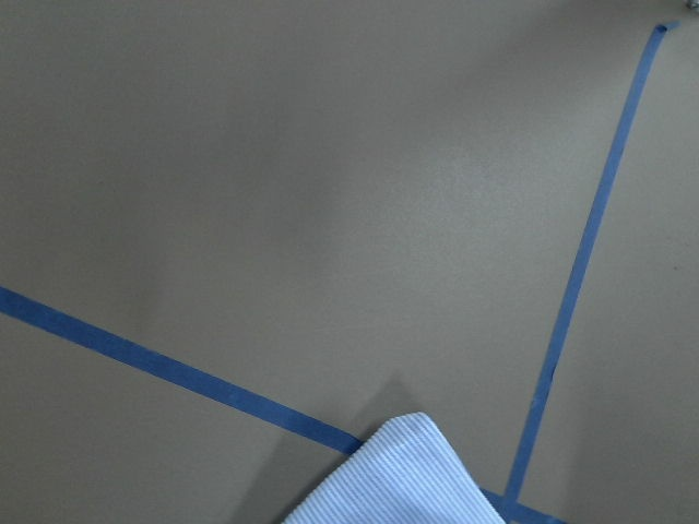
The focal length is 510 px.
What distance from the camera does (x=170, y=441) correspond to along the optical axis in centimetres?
23.2

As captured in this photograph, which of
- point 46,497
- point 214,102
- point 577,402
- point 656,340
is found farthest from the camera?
point 656,340

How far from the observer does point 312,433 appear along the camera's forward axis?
0.829 feet

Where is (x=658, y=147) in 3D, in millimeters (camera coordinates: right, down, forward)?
(209, -80, 344)

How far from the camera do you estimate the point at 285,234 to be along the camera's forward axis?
25.9 centimetres

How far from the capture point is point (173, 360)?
0.772ft

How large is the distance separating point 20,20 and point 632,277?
36.6 centimetres

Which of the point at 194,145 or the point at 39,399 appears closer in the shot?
the point at 39,399

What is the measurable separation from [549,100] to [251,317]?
0.228 meters

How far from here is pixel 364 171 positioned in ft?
0.904

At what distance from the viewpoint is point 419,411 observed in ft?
0.890

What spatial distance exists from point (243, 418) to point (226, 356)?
3.1 cm

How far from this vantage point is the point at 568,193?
0.316m

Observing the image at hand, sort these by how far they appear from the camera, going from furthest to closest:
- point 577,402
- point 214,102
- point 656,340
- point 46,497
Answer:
point 656,340 > point 577,402 > point 214,102 > point 46,497

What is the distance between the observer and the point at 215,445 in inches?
9.35

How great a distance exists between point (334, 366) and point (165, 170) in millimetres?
127

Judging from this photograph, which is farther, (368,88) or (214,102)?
(368,88)

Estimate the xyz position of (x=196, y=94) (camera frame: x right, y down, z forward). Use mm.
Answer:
(-76, -85, 252)

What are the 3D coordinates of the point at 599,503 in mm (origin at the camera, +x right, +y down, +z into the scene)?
(147, 141, 299)

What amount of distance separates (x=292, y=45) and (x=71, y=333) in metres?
0.180

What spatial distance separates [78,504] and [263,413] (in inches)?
3.40

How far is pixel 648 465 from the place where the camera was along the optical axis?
0.314 m

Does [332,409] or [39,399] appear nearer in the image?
[39,399]
